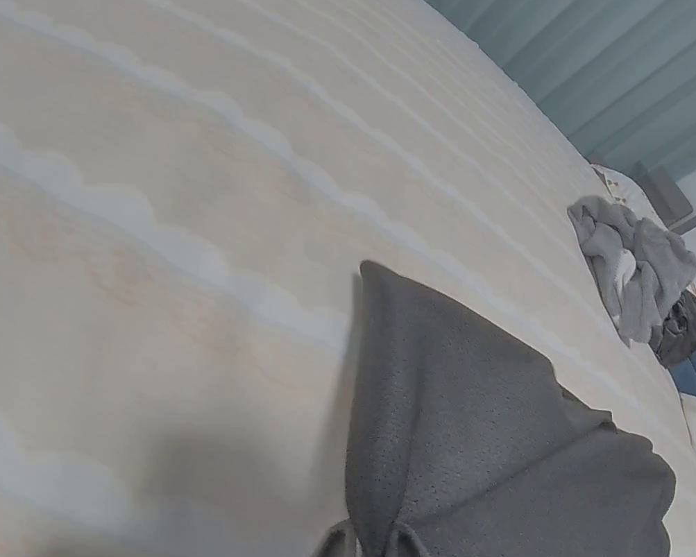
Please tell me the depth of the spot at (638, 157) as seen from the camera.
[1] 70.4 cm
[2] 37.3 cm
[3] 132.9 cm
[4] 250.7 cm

3

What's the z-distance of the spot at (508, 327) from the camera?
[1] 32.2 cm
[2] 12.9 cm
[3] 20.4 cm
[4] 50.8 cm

3

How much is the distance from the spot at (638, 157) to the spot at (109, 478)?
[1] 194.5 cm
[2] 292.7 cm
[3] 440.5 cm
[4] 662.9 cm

1

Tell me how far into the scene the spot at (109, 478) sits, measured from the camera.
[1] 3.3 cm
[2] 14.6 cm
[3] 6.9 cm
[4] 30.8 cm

3

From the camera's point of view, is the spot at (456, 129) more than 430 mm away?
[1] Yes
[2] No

2

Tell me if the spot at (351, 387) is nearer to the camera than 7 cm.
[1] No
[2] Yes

1

